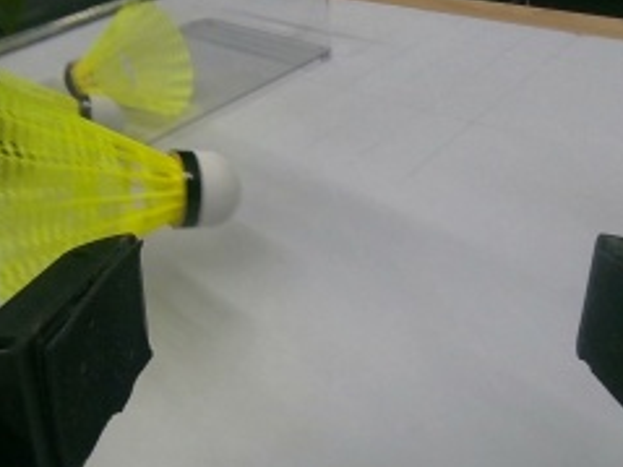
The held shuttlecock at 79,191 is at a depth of 0.172 metres.
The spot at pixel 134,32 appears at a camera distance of 0.280 metres.
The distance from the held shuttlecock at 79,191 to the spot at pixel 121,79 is 0.136 metres.
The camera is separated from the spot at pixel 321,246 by 0.234 metres.
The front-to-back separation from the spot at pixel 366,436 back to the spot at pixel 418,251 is 0.062 metres.
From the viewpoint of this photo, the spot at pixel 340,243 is 0.235 metres away.
